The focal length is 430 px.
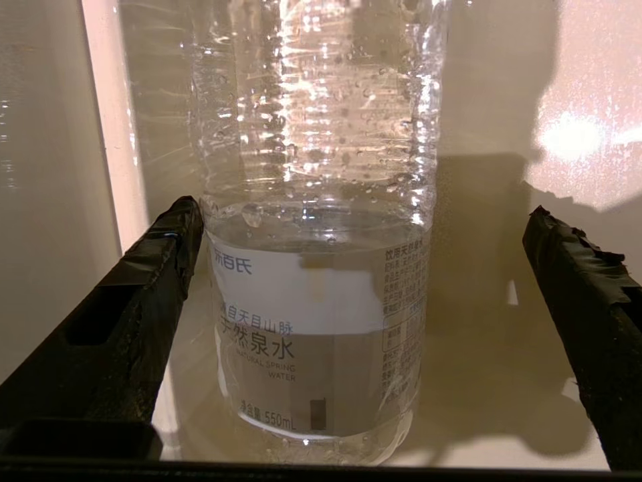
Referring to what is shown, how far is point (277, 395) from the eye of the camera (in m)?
0.12

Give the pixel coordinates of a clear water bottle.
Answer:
[317,282]

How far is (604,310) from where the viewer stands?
90mm

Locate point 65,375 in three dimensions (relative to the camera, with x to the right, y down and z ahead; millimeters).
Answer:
(-42, 22, 70)

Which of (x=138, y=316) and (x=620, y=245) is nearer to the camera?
(x=138, y=316)

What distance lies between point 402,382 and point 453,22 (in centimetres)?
10.5

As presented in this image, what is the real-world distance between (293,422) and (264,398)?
0.035 ft

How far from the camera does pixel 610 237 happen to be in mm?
141

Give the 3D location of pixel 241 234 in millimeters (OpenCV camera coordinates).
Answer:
(-21, -2, 112)

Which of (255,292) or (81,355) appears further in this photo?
(255,292)

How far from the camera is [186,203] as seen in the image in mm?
130

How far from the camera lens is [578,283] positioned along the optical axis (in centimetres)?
10.0

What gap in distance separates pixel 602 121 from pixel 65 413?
0.15m

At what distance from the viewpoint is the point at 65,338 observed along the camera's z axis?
0.256ft

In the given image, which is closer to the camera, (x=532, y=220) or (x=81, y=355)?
(x=81, y=355)

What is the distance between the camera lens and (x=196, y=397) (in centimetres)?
16.6

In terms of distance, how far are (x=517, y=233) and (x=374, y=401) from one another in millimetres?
74

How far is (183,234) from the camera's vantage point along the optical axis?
11.7 cm
